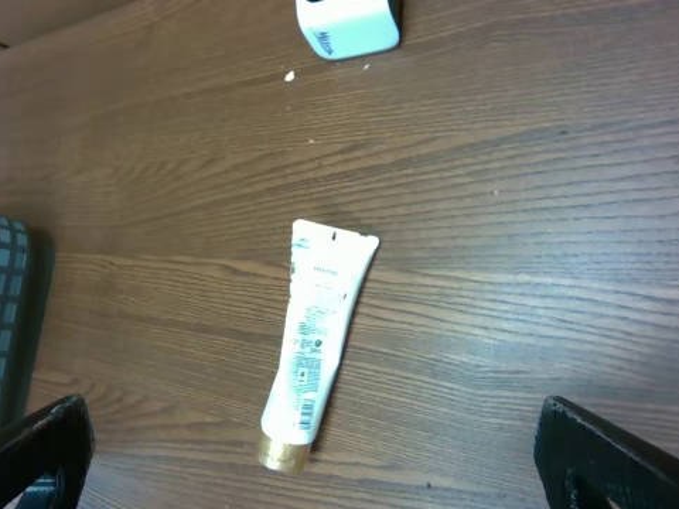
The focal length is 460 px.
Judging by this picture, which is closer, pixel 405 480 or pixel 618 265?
pixel 618 265

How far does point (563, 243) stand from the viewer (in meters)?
0.36

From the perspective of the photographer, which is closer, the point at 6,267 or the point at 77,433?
the point at 77,433

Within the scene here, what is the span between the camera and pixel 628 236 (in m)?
0.34

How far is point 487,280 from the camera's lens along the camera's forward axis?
376mm

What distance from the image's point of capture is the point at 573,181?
0.36 meters

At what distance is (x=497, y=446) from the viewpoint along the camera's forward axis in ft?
1.16

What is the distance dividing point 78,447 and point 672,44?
0.44m

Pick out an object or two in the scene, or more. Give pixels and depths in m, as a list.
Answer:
- white scanner [348, 26]: 0.421 m
- white tube [318, 332]: 0.397 m

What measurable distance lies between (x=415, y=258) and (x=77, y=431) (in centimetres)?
34.1

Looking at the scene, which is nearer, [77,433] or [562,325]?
[77,433]

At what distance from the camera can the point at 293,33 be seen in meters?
0.51

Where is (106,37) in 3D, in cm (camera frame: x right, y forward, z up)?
(-35.4, 66.9, 33.0)

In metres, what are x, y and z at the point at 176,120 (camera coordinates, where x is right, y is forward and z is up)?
(-0.209, 0.570, 0.170)

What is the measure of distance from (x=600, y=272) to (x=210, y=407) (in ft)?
1.25

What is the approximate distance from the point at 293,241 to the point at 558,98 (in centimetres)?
24.6

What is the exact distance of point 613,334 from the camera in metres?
0.33

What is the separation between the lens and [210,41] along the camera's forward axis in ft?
1.85
